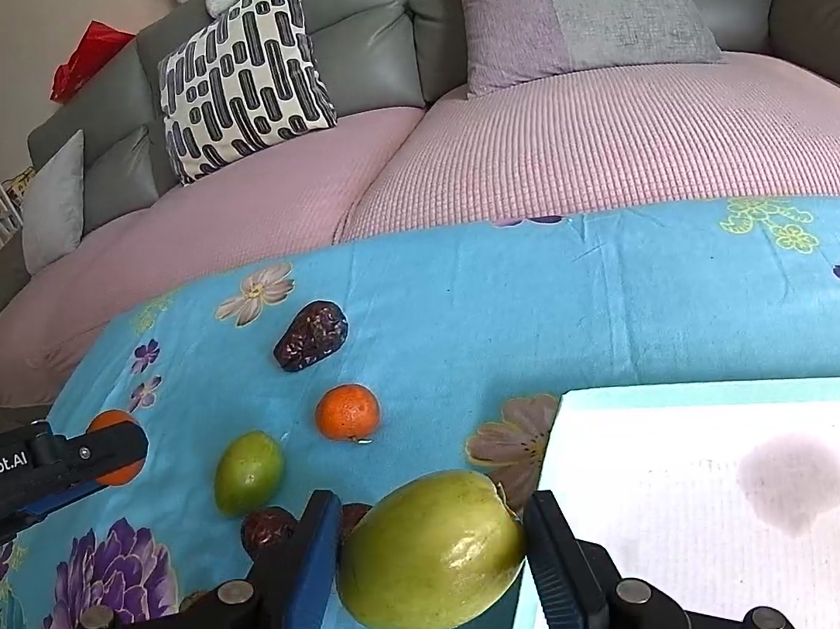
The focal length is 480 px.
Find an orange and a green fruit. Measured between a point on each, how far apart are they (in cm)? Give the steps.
Orange: at (346, 411), depth ~ 25.1 cm
Green fruit: at (437, 552), depth ~ 10.0 cm
Difference in the image plane ~ 5.0 cm
Depth difference = 25.1 - 10.0 = 15.1 cm
Distance = sqrt(difference in the image plane**2 + depth difference**2) = sqrt(5.0**2 + 15.1**2) = 15.9 cm
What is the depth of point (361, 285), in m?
0.365
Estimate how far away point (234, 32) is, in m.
0.693
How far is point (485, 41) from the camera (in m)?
0.584
